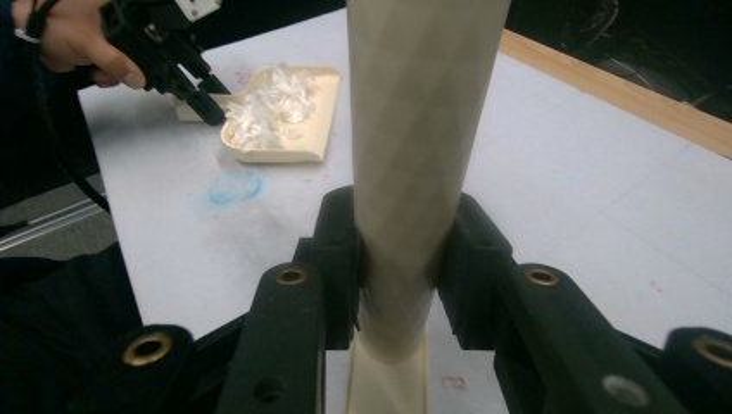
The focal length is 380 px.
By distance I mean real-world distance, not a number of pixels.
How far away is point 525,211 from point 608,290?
85mm

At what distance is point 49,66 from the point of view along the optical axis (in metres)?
0.357

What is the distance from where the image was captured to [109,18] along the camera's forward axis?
13.09 inches

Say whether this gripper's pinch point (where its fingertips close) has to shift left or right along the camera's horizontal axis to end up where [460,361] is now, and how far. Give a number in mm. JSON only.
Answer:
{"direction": "right", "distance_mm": 48}

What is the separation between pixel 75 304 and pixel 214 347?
37.7cm

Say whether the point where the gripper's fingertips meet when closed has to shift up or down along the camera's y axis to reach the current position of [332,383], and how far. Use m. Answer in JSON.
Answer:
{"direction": "down", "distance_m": 0.102}

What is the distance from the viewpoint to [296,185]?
0.348 meters

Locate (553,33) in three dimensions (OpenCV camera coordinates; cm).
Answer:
(80.1, -73.9, 158.9)

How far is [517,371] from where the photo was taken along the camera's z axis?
0.229 feet

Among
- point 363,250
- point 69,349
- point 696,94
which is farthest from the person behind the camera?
point 696,94

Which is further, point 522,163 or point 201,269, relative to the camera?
point 522,163

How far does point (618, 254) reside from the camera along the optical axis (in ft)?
0.934

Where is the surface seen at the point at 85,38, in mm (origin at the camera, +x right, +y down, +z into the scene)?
(-249, -150, 331)

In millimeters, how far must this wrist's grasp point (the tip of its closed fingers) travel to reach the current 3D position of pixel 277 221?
223

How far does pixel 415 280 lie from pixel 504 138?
32.9 cm

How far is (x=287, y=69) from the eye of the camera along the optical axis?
455mm

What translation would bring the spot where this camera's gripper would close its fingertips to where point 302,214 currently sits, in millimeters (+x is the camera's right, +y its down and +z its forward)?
(-62, 0, 211)

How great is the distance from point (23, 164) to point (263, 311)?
63.05 inches

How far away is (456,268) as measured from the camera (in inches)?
3.30

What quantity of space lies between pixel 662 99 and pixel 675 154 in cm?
13.6

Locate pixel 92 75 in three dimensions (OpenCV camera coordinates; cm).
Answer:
(-26.7, -12.9, 36.4)

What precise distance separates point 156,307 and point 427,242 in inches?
10.09

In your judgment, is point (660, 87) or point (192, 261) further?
point (660, 87)

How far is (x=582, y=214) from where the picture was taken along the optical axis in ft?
1.022

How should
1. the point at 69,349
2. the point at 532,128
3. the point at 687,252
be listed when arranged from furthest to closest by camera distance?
the point at 532,128 → the point at 69,349 → the point at 687,252

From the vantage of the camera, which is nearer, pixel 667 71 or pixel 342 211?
pixel 342 211

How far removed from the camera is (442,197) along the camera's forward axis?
76mm
